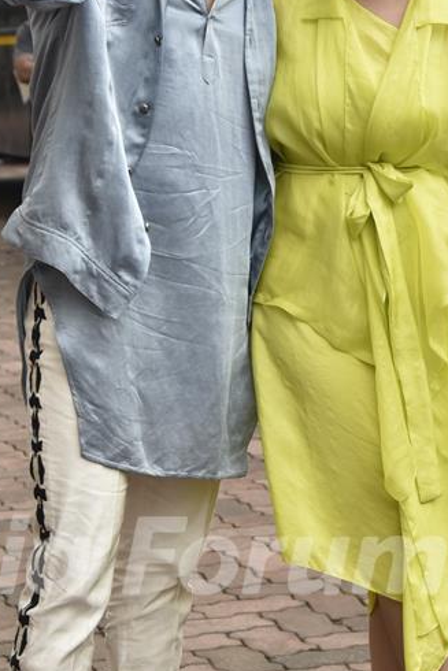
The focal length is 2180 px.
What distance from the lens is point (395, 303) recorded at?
377 cm

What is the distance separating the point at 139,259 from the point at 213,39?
0.41 metres

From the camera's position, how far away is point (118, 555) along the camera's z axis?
3989mm

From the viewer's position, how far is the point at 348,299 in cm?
381

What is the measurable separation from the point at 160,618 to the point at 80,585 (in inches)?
14.5

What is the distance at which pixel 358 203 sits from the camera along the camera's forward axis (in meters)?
3.78

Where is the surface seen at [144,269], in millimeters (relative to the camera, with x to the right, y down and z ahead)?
(-132, -111, 3628)

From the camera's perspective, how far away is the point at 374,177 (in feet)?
12.5

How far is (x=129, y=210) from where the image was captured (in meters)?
3.59

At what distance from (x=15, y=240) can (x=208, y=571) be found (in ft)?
9.04

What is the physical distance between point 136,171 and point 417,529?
79cm

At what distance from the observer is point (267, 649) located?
18.0 ft

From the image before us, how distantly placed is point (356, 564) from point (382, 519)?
0.30 feet

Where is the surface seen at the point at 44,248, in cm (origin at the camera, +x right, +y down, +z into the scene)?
(-30, -14, 361)

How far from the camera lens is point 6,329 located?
11.3m

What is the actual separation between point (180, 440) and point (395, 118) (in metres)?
0.67

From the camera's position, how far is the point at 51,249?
142 inches

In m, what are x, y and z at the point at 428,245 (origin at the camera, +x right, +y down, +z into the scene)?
(0.35, -0.15, 3.78)
